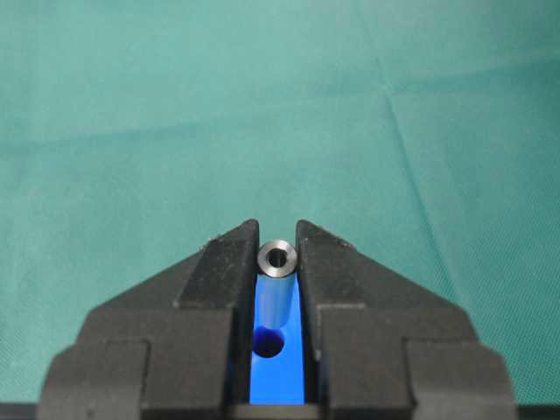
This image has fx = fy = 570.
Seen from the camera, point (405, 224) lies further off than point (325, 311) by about one hundred ninety-six millimetres.
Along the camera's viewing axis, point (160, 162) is three hundred twenty millimetres out.
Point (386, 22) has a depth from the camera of three hundred sixty-three millimetres.
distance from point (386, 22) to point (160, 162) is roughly one hundred seventy millimetres
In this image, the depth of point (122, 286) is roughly two hundred eighty-five millimetres.
